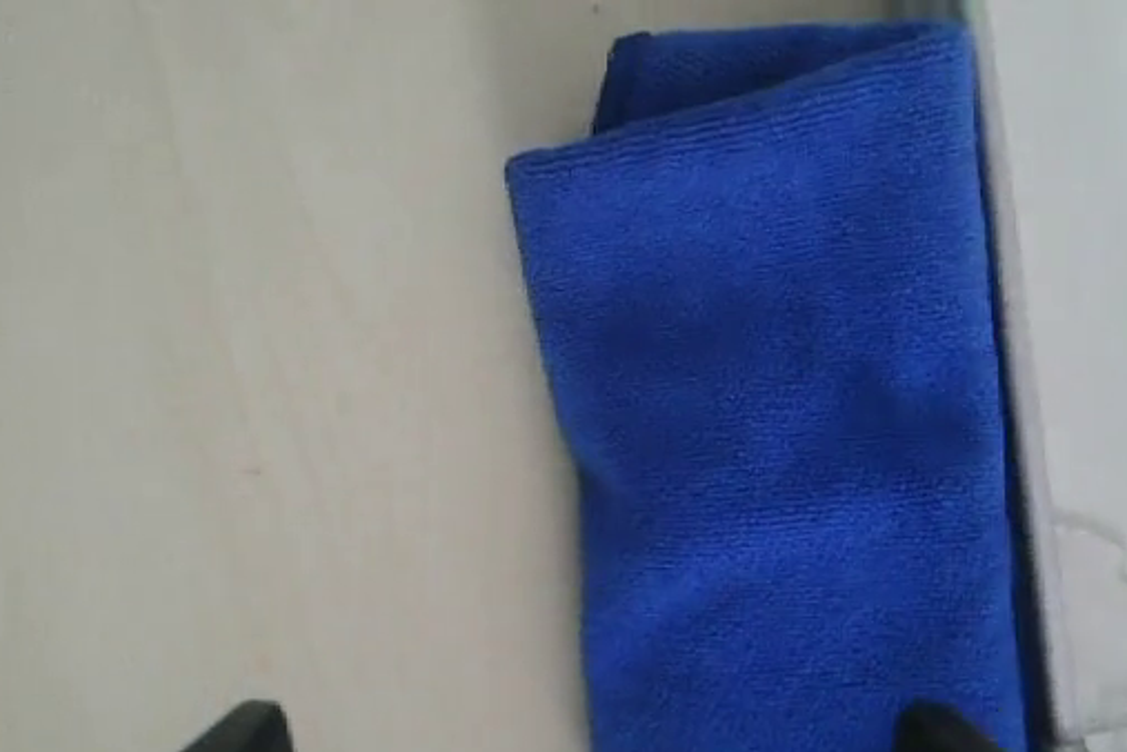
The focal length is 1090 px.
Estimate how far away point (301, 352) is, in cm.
22.8
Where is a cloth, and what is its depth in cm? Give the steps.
Position in the image: (788, 446)
Edge pixels: (579, 485), (1007, 437)
Size in the image = √((1007 - 579)² + (485 - 437)²) = 431 px
True size ≈ 8.0 cm
Depth = focal length · true size / size in the image = 1090 · 8.0 / 431 = 20.2 cm
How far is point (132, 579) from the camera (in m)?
0.229
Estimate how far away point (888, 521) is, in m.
0.197
